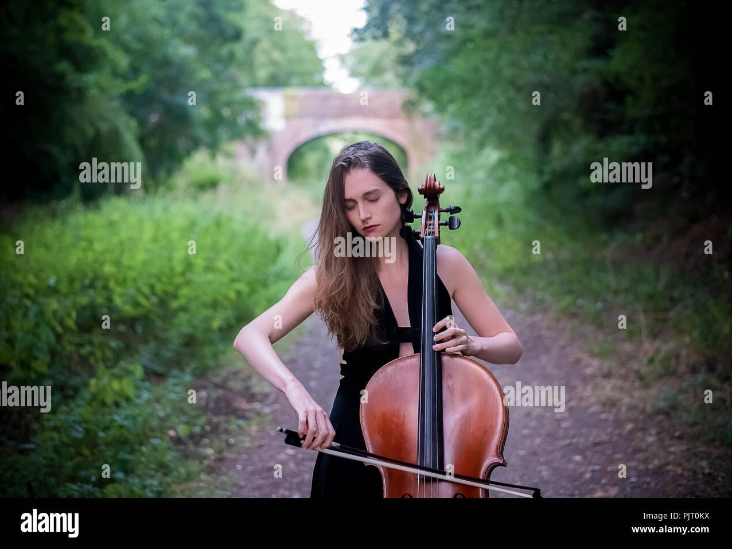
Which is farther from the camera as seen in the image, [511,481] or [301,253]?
[511,481]

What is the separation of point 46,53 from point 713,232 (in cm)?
846

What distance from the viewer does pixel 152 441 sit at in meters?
4.14

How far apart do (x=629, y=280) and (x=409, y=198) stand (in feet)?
18.6

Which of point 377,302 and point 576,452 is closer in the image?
point 377,302

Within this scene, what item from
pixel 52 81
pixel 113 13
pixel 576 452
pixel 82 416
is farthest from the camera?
pixel 113 13

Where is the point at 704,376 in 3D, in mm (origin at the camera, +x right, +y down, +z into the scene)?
(2576, 777, 4876)

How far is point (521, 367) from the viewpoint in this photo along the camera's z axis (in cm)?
621

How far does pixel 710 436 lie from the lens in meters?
4.29

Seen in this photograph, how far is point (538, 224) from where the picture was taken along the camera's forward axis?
10490 mm

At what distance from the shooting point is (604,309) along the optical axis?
22.4ft

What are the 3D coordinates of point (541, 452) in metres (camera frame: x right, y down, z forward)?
(1.27, 1.28, 4.62)

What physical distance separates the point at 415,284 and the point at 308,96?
2054 centimetres

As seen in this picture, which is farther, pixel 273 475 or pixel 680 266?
pixel 680 266

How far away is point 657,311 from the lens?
6.23 meters

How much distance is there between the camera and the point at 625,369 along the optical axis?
5.55 metres

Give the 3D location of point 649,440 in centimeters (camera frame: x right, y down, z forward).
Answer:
(198, 116, 448)

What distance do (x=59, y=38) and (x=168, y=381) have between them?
20.1 ft

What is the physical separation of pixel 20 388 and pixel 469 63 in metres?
7.17

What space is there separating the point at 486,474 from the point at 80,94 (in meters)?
9.92

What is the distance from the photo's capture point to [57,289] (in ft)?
16.2

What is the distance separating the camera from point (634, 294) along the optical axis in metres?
6.76
